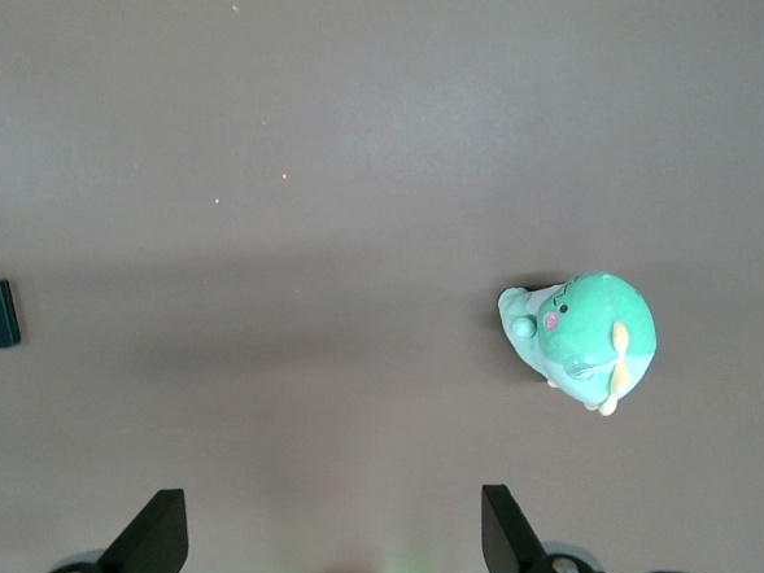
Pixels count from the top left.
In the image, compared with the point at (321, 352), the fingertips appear lower.
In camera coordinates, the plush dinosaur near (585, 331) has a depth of 0.44m.
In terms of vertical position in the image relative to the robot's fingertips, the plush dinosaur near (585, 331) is further up.
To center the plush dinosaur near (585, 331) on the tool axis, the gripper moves 0.21m to the right and 0.01m up.
